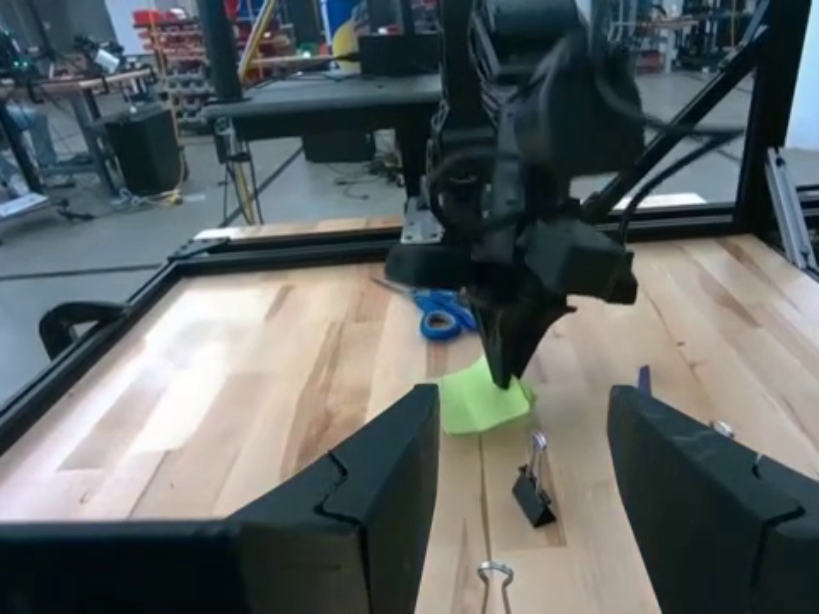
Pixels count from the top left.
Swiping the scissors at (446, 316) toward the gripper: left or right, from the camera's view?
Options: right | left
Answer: right
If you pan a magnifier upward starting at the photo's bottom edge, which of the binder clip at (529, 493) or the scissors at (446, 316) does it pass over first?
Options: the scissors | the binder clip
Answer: the binder clip
